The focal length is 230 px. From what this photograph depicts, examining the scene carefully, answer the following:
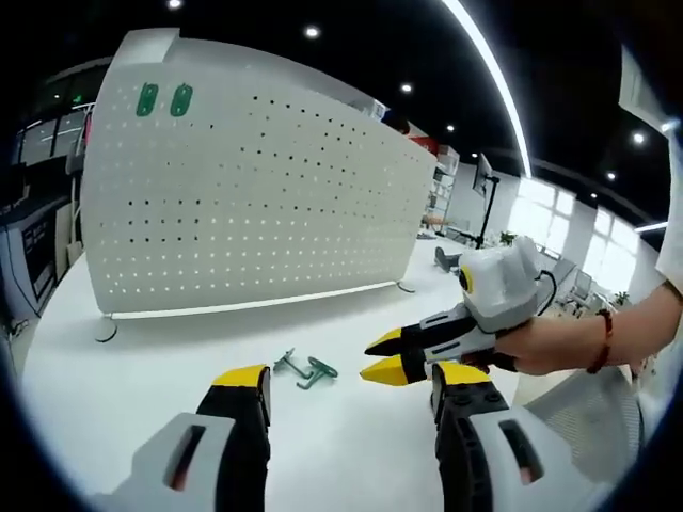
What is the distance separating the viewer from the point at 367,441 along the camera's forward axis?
0.18 meters

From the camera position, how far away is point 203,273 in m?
0.29

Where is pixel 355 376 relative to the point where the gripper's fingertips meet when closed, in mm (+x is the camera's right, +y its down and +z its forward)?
(15, 105, 154)

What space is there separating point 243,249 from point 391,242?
0.34 metres

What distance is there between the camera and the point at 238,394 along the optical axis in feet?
0.23

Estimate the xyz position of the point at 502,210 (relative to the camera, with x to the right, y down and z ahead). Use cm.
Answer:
(377.8, -123.2, 444.8)

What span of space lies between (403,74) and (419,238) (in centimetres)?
275.5

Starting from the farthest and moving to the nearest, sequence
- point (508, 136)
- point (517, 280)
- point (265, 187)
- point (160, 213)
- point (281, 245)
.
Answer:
point (508, 136), point (281, 245), point (265, 187), point (160, 213), point (517, 280)

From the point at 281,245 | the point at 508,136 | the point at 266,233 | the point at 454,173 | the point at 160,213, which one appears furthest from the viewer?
the point at 454,173

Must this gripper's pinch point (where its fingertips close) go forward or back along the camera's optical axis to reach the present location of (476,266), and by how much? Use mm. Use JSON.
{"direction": "forward", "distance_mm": 44}

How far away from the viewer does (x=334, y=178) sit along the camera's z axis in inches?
14.52

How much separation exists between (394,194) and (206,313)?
44.0 centimetres

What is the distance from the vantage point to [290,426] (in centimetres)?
18.4

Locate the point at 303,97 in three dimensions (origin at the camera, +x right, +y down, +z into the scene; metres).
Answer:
(-0.065, -0.246, 0.270)

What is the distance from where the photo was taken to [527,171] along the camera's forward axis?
3.41 meters

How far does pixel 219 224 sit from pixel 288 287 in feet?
0.57

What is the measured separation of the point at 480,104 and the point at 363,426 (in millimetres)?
4130

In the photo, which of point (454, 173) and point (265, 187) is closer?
point (265, 187)

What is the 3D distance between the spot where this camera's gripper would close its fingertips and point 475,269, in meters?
0.13

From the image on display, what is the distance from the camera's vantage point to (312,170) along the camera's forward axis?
0.34 metres

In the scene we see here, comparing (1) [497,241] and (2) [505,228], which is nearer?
(1) [497,241]

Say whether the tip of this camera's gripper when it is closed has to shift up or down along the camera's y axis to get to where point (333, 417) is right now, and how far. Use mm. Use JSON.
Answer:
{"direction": "down", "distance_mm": 124}

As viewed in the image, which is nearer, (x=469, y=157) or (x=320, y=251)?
(x=320, y=251)

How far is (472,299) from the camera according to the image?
0.18 meters

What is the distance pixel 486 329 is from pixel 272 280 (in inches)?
12.92

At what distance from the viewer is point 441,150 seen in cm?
430.3

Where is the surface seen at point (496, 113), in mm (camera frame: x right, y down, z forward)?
(2492, -2456, 2515)
